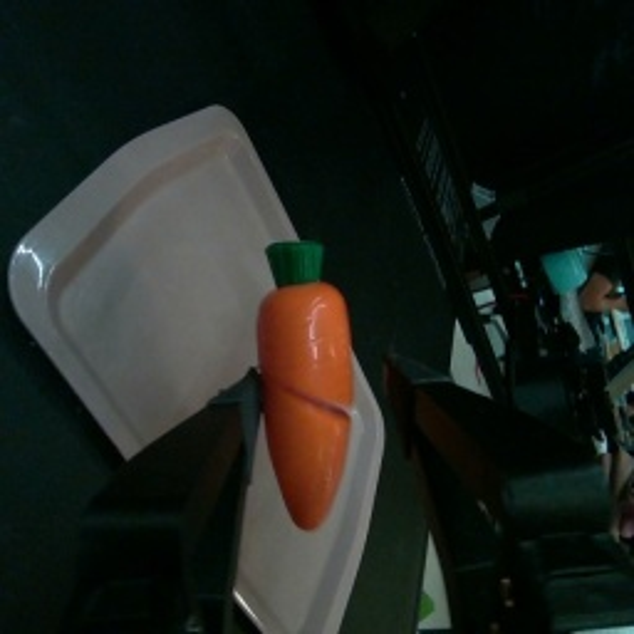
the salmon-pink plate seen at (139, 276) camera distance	20.5cm
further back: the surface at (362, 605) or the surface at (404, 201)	the surface at (404, 201)
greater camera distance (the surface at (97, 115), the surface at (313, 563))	the surface at (313, 563)
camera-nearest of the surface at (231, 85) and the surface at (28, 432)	the surface at (28, 432)
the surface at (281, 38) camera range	34.2cm
